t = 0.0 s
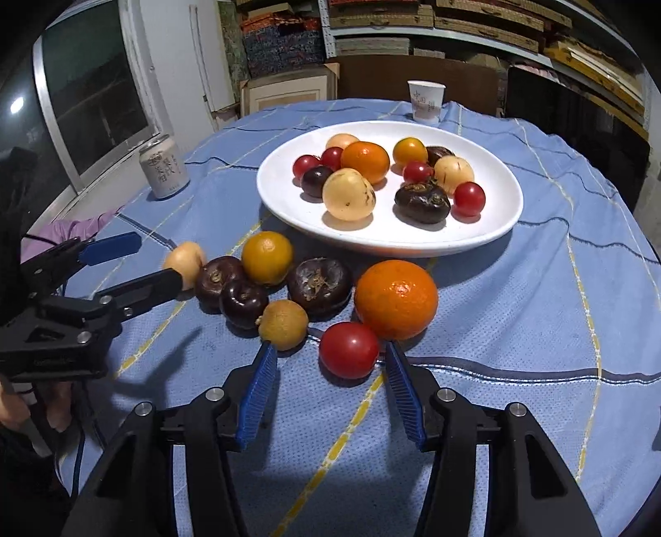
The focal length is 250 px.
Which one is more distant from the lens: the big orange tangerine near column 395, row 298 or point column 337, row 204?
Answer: Given the big orange tangerine near column 395, row 298 and point column 337, row 204, the farther one from the lens is point column 337, row 204.
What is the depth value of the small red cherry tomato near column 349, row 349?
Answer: The distance between the lens and the small red cherry tomato near column 349, row 349 is 11.8 cm.
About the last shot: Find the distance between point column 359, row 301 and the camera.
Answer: The range from the camera to point column 359, row 301 is 13.3 cm.
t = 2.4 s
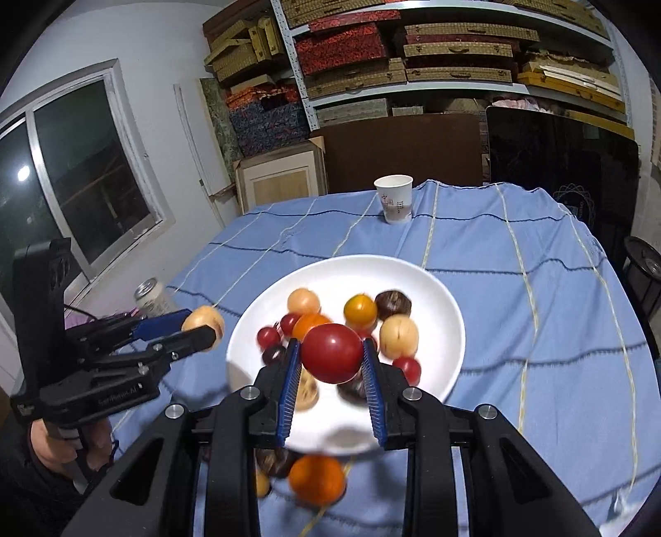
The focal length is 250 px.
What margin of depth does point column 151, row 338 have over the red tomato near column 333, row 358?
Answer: Along the optical axis, point column 151, row 338 is offset behind the red tomato near column 333, row 358 by 6.6 cm.
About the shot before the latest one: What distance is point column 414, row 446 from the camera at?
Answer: In camera coordinates, point column 414, row 446 has a depth of 10.1 cm.
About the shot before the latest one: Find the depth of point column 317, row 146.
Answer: Point column 317, row 146 sits 28.5 cm from the camera.
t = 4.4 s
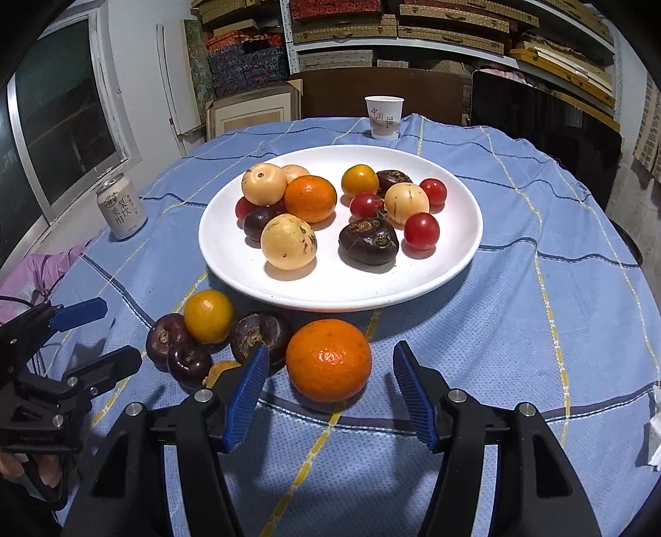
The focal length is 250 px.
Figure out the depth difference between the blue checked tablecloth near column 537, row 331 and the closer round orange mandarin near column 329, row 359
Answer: The offset in depth of the blue checked tablecloth near column 537, row 331 relative to the round orange mandarin near column 329, row 359 is 2.7 cm.
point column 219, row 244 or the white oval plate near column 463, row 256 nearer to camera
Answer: Out of point column 219, row 244 and the white oval plate near column 463, row 256, closest to the camera is the white oval plate near column 463, row 256.
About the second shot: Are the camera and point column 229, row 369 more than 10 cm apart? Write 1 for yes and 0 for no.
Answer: 1
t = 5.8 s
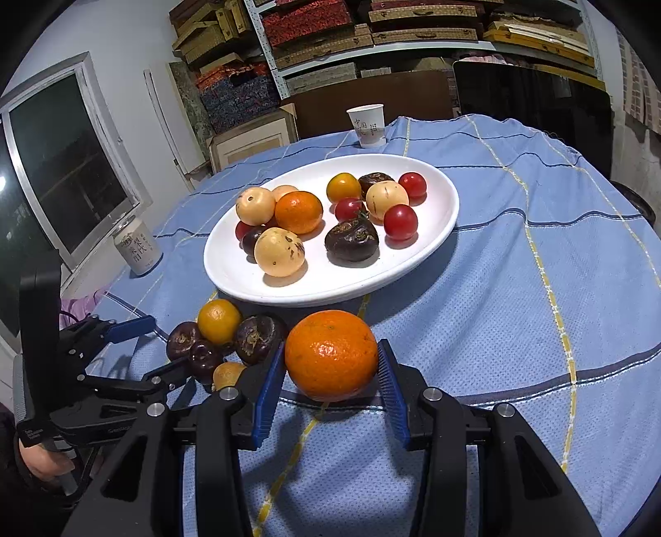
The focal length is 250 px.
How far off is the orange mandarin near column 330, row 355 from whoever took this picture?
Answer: In this image, the depth of the orange mandarin near column 330, row 355 is roughly 10.4 cm.
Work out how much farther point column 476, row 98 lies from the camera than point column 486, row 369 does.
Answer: The front-to-back separation from point column 486, row 369 back to point column 476, row 98 is 68.7 cm.
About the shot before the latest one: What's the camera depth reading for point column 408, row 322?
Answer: From the lens, point column 408, row 322 is about 16.6 cm away.
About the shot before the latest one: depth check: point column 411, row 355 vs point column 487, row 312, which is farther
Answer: Of point column 411, row 355 and point column 487, row 312, the one with the larger depth is point column 487, row 312.
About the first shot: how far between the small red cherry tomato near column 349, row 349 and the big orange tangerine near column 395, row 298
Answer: As the crow flies, the small red cherry tomato near column 349, row 349 to the big orange tangerine near column 395, row 298 is 3.3 cm.
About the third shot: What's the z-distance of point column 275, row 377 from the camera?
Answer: The camera depth at point column 275, row 377 is 14.7 cm.
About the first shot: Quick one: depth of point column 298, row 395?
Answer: Point column 298, row 395 is at a depth of 12.7 cm.
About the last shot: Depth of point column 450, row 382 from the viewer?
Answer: The image puts point column 450, row 382 at a depth of 12.4 cm.
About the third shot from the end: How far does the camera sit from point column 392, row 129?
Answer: In camera coordinates, point column 392, row 129 has a depth of 107.8 cm.
